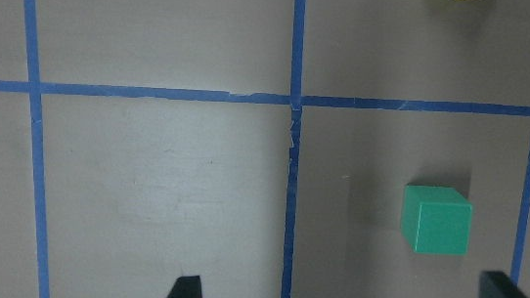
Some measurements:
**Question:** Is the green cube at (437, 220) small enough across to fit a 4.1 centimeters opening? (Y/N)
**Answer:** N

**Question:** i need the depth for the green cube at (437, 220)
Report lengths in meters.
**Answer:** 0.408

